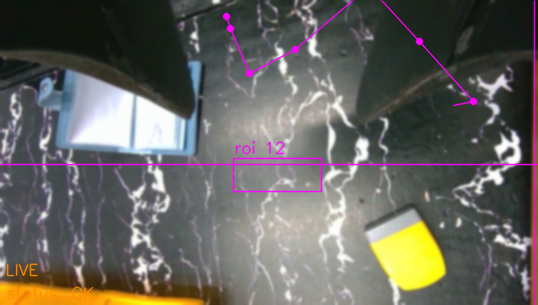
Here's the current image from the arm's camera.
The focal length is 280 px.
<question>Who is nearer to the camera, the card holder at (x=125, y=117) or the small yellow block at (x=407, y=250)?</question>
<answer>small yellow block</answer>
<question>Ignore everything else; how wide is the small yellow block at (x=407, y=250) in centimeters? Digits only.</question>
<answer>4.3</answer>
